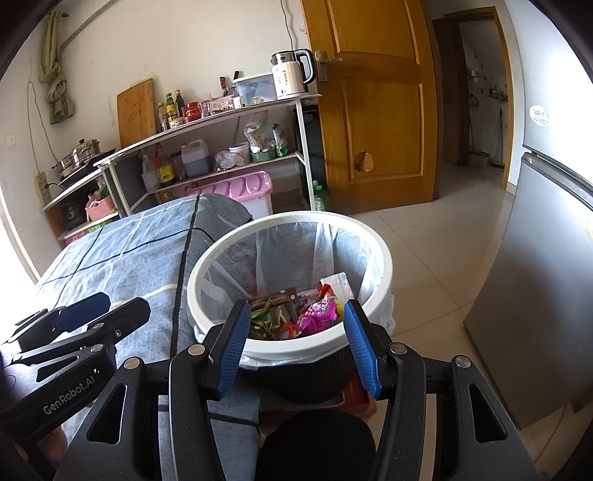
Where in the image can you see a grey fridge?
(537, 278)

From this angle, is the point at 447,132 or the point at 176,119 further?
the point at 447,132

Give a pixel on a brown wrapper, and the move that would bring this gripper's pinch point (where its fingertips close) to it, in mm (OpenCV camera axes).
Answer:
(274, 302), offset (-30, 40, 196)

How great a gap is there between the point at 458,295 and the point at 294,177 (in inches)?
46.93

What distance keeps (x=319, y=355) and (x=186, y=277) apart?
19.6 cm

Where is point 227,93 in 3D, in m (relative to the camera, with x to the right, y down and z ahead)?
(-0.408, -0.946, 1.107)

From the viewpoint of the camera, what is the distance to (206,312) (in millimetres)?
232

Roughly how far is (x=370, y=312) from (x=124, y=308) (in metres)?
0.186

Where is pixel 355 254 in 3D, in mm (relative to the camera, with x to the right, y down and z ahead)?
(86, 7, 320)

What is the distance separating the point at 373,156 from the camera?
1169 mm

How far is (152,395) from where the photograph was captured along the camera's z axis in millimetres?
57

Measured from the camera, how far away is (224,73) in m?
1.043

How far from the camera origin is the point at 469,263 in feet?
2.850

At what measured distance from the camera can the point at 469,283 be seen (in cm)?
77.7

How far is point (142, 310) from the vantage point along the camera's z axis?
0.124 m

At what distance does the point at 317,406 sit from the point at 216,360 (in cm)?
36.4

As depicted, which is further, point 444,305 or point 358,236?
point 444,305

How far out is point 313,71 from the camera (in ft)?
2.442

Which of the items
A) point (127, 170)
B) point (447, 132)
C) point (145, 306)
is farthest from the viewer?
point (447, 132)
